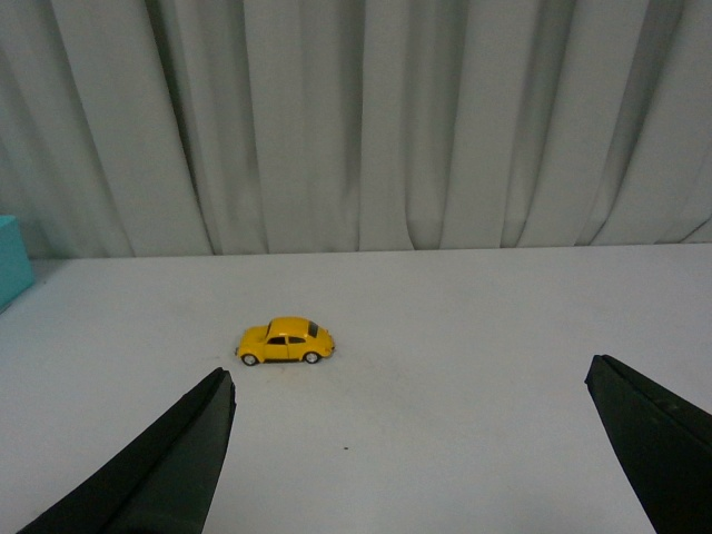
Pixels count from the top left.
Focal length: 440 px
the surface at (61,433) camera depth (millimetres) = 406
camera-to-toy at (285,340) distance (millimetres) = 452
the surface at (186,371) depth estimate (millimetres) = 476
further back: the surface at (650,335) or the surface at (322,191) = surface at (322,191)
